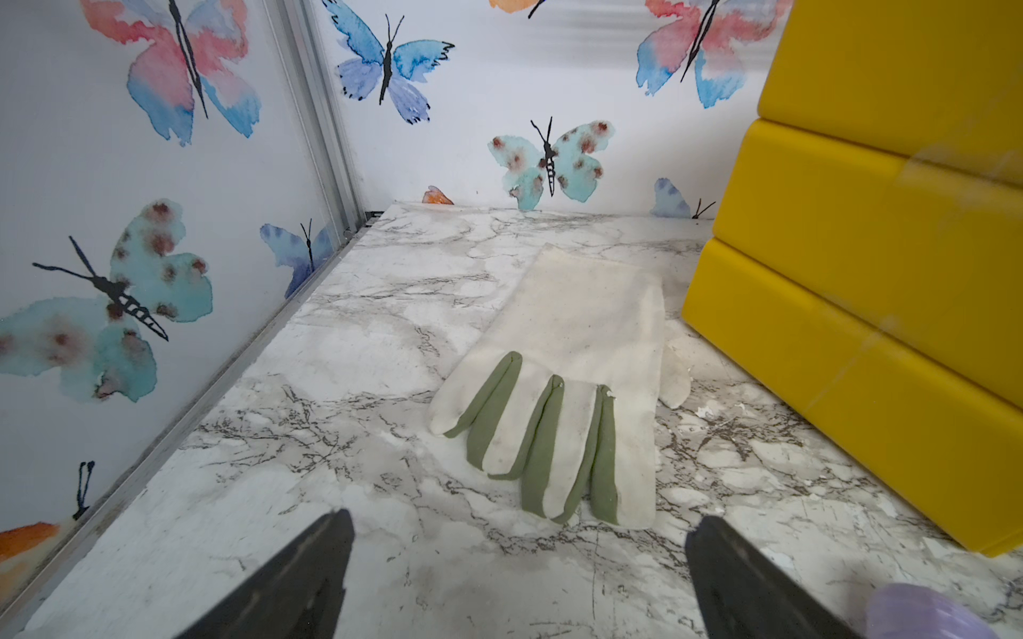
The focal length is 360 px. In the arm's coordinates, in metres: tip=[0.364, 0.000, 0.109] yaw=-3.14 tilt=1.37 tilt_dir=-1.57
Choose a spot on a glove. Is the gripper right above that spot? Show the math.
Glove: pixel (549, 391)
Spot straight below the gripper: (514, 638)
Error right in the image ≈ 0.023 m
Error up in the image ≈ 0.119 m
Image right, in the arm's axes = (cos(yaw), sin(yaw)) = (cos(-3.14), sin(-3.14)) = (-1.000, -0.002)
Image up, in the arm's axes = (-sin(yaw), cos(yaw)) = (0.002, -1.000)
Move = error right * image right + error up * image up = 0.023 * (-1.000, -0.002) + 0.119 * (0.002, -1.000) = (-0.023, -0.119) m
Target = tip + move = (0.364, 0.000) + (-0.023, -0.119) = (0.341, -0.119) m
Distance to move = sqrt((-0.023)^2 + (-0.119)^2) = 0.121 m
Lined up (within 0.02 m)? 0.121 >= 0.02, so no
